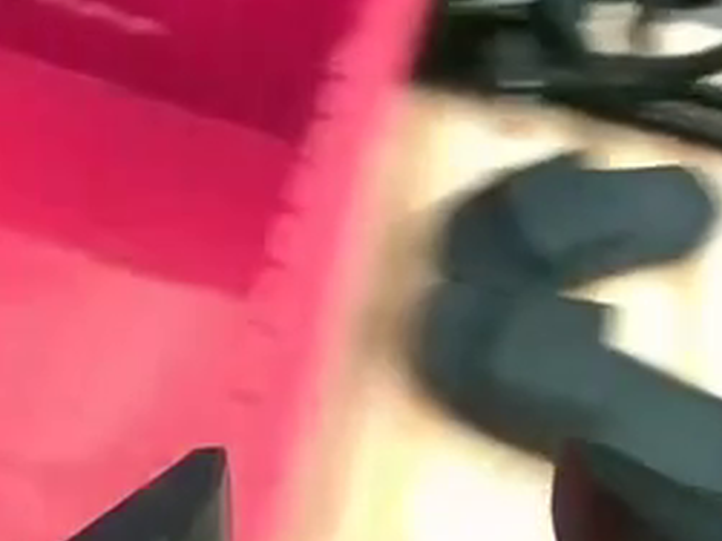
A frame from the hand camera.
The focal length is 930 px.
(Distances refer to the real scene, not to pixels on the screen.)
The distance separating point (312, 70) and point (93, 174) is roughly 0.167 m.
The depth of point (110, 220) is 0.619 m.
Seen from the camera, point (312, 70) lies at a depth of 0.653 m.
